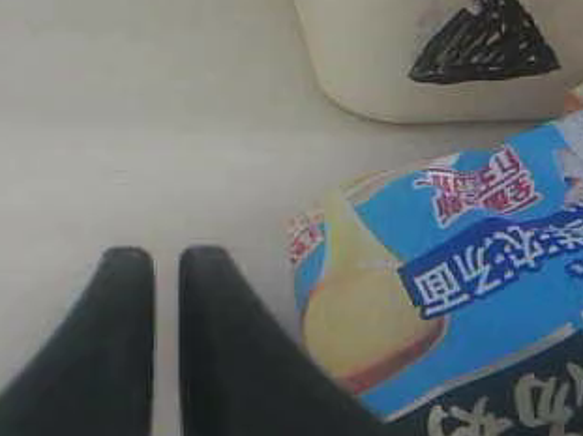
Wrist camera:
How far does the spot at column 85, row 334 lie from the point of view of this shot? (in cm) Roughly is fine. 9 centimeters.
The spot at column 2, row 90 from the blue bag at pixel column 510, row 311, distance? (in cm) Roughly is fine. 35 centimeters.
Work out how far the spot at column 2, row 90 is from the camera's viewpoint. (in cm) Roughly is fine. 51 centimeters.
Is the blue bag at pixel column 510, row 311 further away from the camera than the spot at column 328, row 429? Yes.
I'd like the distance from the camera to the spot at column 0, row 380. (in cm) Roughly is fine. 35 centimeters.
